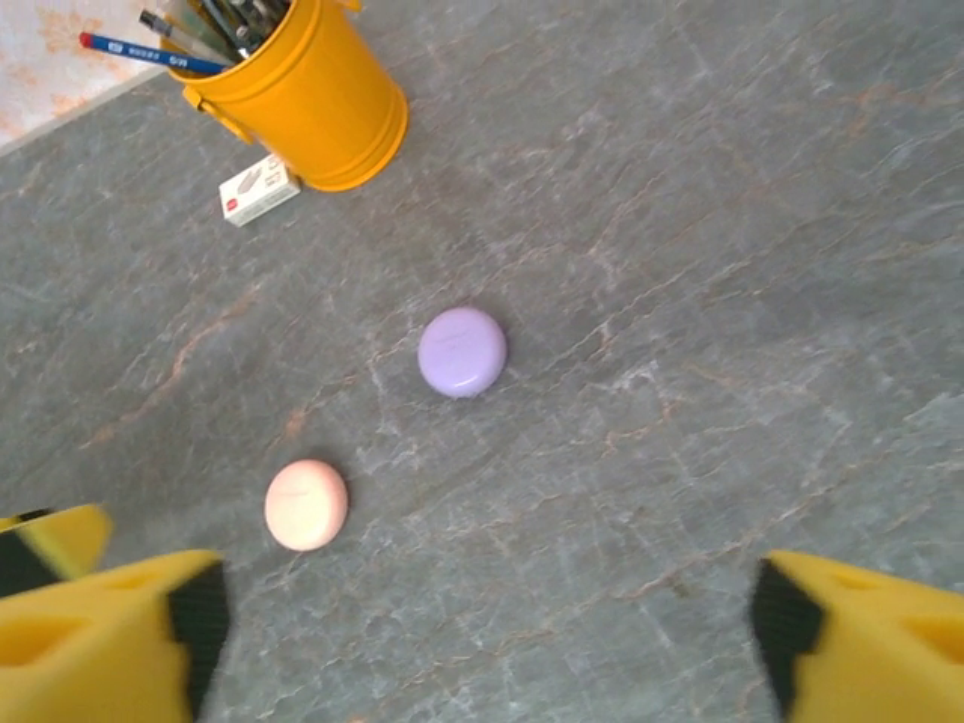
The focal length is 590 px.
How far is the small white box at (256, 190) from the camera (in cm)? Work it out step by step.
True span ≈ 3.4 cm
Opposite edges: (244, 170), (268, 210)
Span in the image = √((268 - 244)² + (210 - 170)²) = 47 px
Depth = focal length × true span / span in the image = 590 × 3.4 / 47 = 42.7 cm
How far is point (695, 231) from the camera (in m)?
0.31
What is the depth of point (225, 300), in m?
0.41
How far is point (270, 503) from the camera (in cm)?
33.0
